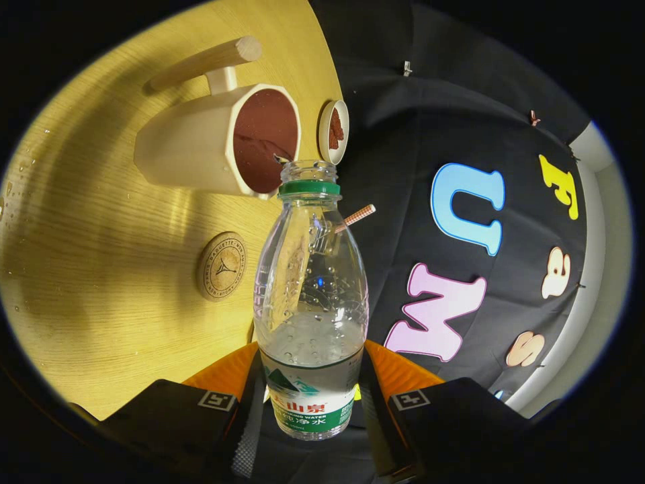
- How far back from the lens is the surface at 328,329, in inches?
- Approximately 3.7 inches.
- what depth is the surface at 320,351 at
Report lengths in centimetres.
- 9.2 centimetres, roughly.
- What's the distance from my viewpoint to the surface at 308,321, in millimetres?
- The camera is 93 millimetres from the surface at 308,321.
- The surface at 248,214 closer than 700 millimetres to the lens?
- yes
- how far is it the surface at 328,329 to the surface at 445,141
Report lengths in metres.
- Straight line: 0.839 metres.
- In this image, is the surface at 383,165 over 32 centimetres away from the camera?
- yes
